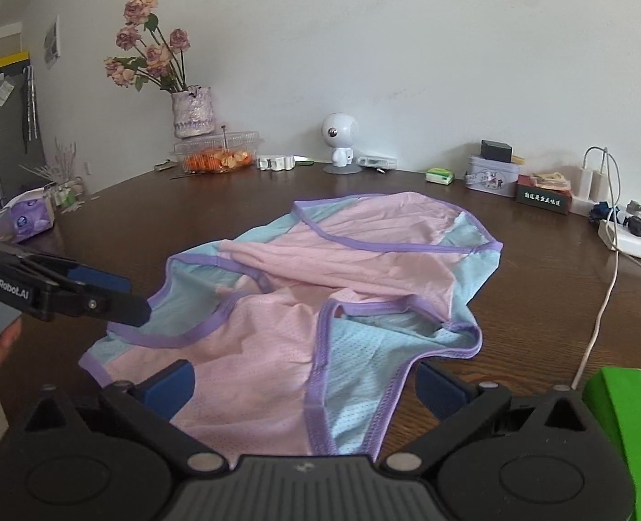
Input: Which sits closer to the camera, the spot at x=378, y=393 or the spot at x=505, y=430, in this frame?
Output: the spot at x=505, y=430
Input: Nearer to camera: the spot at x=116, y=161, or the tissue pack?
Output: the tissue pack
